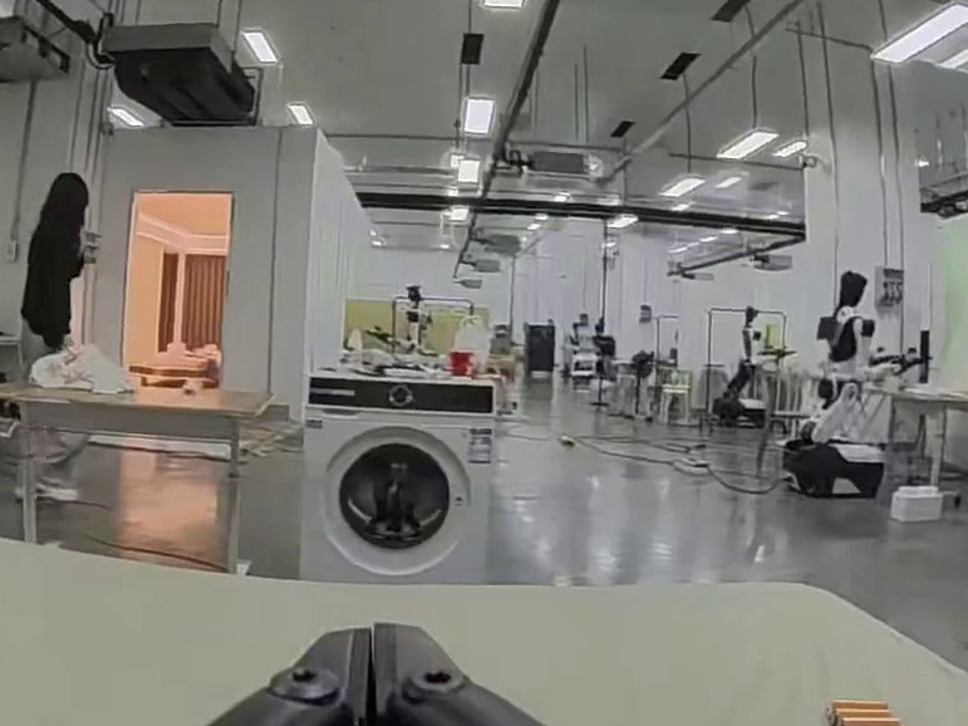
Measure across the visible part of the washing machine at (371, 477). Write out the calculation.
Real size ~ 57.2 cm
Opposite edges: (306, 476), (486, 481)
Size in pixels = sqrt((486 - 306)**2 + (481 - 476)**2) = 180 px
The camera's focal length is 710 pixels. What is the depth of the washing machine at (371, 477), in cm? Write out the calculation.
Distance = focal length * real size / size in pixels = 710 * 57.2 / 180 = 225.6 cm
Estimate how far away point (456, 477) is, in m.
2.206
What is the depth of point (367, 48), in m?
9.223
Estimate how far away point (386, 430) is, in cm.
220.5
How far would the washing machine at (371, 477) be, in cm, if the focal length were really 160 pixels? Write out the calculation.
Distance = focal length * real size / size in pixels = 160 * 57.2 / 180 = 50.8 cm
